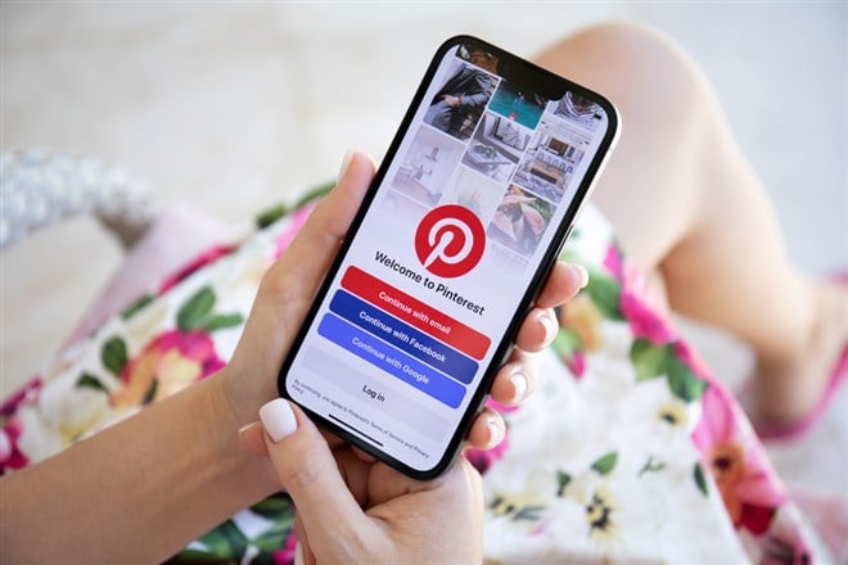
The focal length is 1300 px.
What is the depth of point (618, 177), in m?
0.529
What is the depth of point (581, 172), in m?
0.413
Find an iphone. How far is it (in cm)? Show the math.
Location: (449, 256)
Endpoints: (356, 444), (537, 67)
Size in the image = sqrt((537 - 356)**2 + (444 - 67)**2) = 418 px
Actual size ~ 13.6 cm
Depth = focal length * actual size / size in the image = 1300 * 13.6 / 418 = 42.3 cm
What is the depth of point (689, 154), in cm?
54.9
